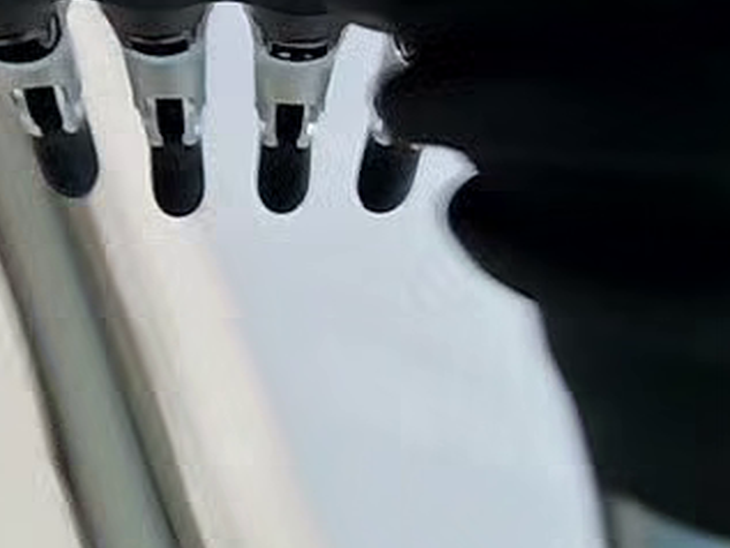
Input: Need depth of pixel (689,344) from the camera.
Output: Roughly 0.066 meters.
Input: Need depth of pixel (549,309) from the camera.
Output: Roughly 0.074 meters.
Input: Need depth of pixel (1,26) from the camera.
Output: Roughly 0.113 meters.
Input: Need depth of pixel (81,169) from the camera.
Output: Roughly 0.171 meters.
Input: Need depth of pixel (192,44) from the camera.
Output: Roughly 0.155 meters.
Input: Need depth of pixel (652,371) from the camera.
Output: Roughly 0.070 meters.
